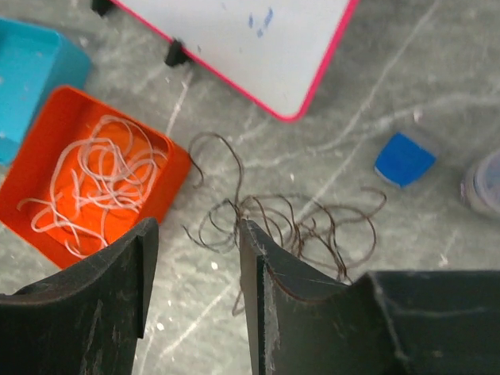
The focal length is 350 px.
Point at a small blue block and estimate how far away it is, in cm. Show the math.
Position in the image: (405, 160)
Opposite edges: (390, 181), (417, 143)
Apparent span = √((417 − 390)² + (181 − 143)²) = 47 px
Real span ≈ 4.4 cm
Distance from the camera = focal length × real span ÷ apparent span = 350 × 4.4 ÷ 47 = 32.8 cm
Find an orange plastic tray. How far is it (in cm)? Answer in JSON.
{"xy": [71, 113], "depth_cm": 45.5}
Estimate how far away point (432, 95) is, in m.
0.35
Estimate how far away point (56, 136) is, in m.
0.46
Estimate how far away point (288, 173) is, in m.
0.38
